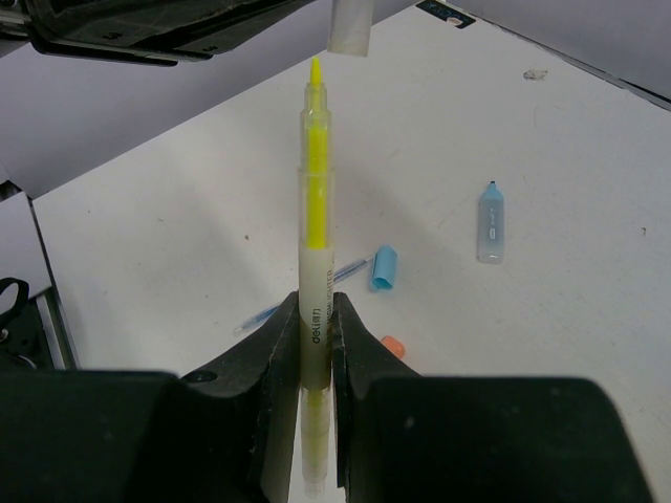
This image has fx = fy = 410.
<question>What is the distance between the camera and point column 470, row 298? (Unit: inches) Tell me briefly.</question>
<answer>Relative to the camera, point column 470, row 298 sits at a depth of 15.2 inches.</answer>
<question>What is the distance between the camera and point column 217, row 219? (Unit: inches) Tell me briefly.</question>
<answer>Relative to the camera, point column 217, row 219 sits at a depth of 19.0 inches.</answer>
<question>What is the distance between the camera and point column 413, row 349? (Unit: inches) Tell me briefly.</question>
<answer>Relative to the camera, point column 413, row 349 sits at a depth of 14.5 inches.</answer>
